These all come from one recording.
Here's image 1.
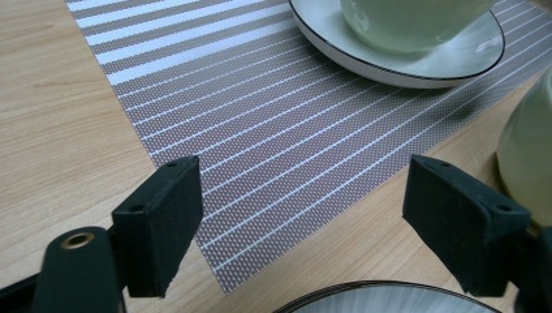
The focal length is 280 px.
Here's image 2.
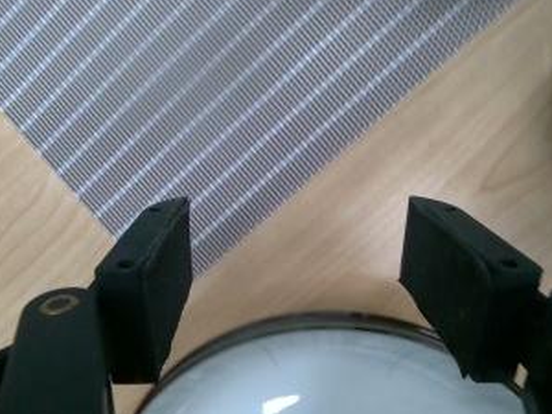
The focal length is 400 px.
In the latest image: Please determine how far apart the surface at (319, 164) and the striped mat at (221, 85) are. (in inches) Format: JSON {"value_in": 2.1}
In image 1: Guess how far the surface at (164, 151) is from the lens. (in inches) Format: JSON {"value_in": 6.6}
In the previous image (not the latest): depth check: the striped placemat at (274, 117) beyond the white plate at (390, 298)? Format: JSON {"value": true}
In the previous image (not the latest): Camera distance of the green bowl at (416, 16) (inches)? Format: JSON {"value_in": 7.1}
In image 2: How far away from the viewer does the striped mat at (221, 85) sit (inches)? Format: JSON {"value_in": 6.6}
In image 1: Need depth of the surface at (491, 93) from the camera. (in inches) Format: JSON {"value_in": 9.4}
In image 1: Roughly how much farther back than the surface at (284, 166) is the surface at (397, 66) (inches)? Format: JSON {"value_in": 2.1}
